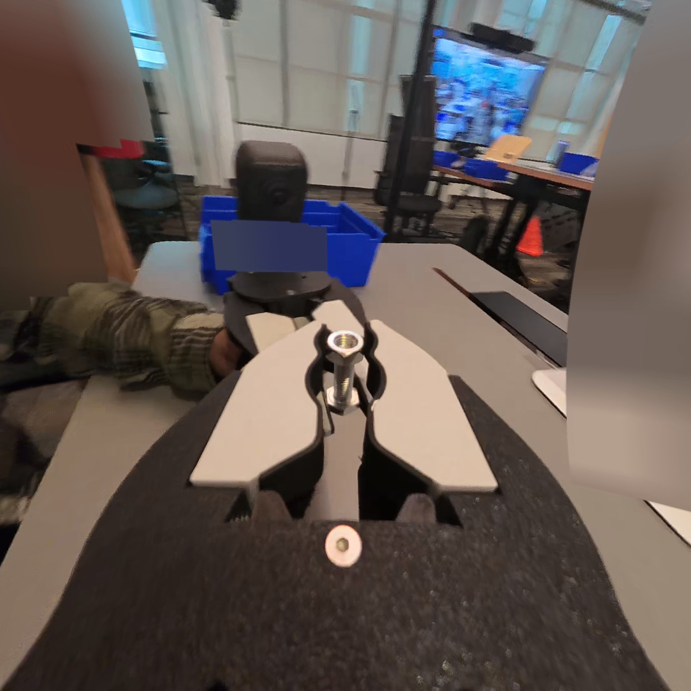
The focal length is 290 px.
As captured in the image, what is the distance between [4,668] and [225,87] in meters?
5.032

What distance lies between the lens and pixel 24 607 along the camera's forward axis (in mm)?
172

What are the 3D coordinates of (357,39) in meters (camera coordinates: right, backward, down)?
(0.166, -3.884, -4.106)

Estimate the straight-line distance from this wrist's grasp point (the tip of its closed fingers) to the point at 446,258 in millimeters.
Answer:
679

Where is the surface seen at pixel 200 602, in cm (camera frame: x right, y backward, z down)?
(-2.1, -4.3, 3.8)

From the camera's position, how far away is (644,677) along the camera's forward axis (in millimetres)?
40

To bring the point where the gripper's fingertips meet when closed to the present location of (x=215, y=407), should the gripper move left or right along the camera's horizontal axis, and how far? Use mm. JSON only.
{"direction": "left", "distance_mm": 36}

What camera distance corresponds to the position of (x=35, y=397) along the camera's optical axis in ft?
3.371

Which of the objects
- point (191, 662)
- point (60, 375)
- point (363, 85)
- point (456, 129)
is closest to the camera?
point (191, 662)

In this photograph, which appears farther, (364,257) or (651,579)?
(364,257)

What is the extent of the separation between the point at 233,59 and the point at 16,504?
5.164m

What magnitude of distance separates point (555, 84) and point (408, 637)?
24.421 feet

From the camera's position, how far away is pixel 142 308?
0.298 metres

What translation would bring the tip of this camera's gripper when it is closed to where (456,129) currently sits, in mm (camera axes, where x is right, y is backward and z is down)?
(1421, -3568, -2757)

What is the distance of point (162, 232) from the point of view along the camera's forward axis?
2.300 m

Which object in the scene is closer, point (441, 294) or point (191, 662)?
point (191, 662)

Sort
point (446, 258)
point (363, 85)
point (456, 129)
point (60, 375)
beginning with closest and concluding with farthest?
point (60, 375), point (446, 258), point (456, 129), point (363, 85)

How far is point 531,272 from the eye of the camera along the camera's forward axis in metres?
2.939

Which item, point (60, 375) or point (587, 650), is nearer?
point (587, 650)

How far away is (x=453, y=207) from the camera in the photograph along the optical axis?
15.282 feet

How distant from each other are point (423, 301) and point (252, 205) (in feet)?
1.353

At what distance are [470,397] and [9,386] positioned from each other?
1.665 feet

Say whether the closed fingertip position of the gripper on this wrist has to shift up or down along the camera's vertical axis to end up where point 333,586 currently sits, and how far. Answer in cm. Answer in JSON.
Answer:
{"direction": "down", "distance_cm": 4.6}

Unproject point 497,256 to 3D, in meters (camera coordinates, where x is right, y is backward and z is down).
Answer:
(1.313, -2.509, -0.771)

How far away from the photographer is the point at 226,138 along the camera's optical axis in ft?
12.879

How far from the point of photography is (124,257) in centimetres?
71.1

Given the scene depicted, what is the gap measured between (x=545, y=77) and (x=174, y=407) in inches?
282.75
